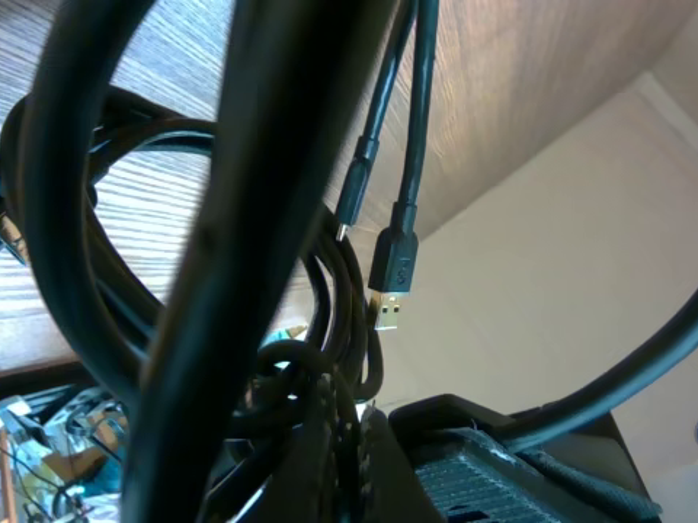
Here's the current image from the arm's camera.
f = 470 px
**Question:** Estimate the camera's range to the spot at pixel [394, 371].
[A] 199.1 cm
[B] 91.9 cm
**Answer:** B

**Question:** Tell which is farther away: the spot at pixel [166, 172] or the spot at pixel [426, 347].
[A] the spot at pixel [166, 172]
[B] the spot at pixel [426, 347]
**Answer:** B

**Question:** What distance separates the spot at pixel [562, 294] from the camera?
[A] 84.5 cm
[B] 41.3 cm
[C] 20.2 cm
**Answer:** A

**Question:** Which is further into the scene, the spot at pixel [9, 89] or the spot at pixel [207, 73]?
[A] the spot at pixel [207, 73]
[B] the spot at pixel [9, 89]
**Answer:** A

